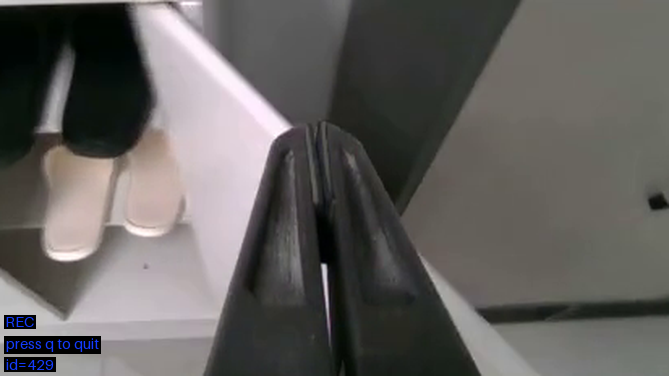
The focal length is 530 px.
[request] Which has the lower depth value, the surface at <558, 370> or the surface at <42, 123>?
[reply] surface at <42, 123>
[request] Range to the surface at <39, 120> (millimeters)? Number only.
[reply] 491
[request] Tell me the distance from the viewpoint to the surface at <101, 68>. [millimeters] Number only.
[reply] 489
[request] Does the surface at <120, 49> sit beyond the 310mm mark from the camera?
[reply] Yes
